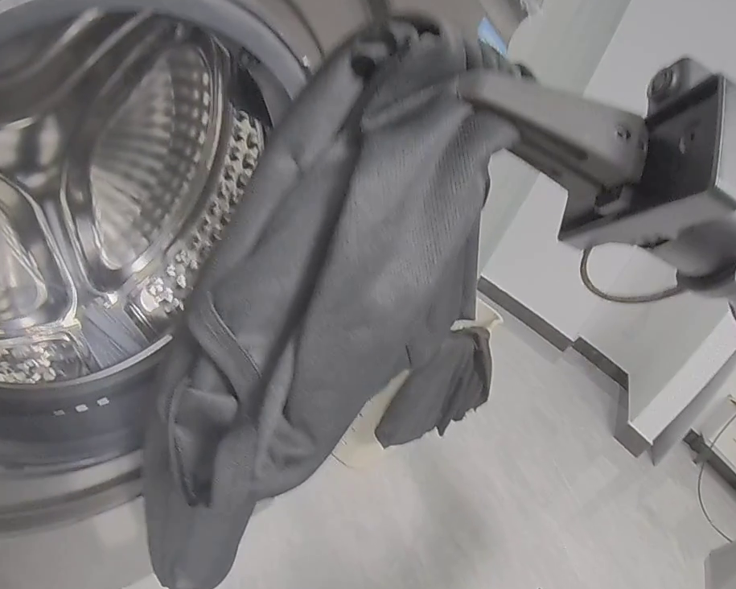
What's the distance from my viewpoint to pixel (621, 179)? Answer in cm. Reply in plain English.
Seen from the camera, pixel (621, 179) lies at a depth of 15.8 centimetres.

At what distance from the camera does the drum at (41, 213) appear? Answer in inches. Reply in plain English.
The drum at (41, 213) sits 16.0 inches from the camera.

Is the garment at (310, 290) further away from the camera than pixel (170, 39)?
no

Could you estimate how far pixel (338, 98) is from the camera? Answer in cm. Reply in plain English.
From the viewpoint of this photo, pixel (338, 98) is 15.0 centimetres away.

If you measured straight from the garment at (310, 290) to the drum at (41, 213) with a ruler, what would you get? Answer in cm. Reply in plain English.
A straight line from the garment at (310, 290) to the drum at (41, 213) would be 44.6 centimetres long.

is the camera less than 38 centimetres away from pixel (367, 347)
yes

